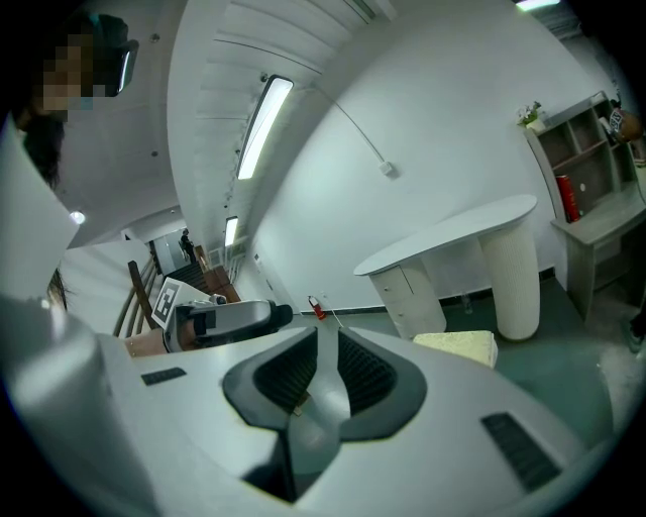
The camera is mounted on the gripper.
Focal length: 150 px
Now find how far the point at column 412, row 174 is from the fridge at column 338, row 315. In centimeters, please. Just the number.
fridge not found
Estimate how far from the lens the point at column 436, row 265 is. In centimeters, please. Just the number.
106.2
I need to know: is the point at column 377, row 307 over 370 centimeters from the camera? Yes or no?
no
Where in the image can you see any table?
column 454, row 235
